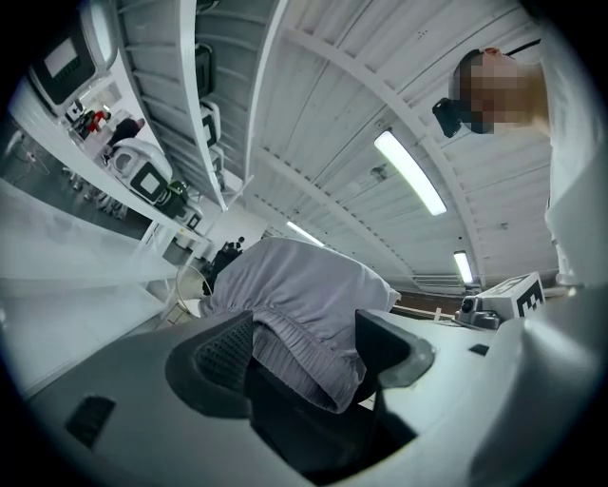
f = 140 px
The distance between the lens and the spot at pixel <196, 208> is 1.10 meters.
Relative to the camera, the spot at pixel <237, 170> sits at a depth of 1.41 meters.
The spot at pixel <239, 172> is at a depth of 1.43 meters.
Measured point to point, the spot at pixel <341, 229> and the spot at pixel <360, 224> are 0.57 meters apart.
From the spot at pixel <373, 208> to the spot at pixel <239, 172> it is 2.17 meters.
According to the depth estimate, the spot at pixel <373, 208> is 2.38 meters from the camera.
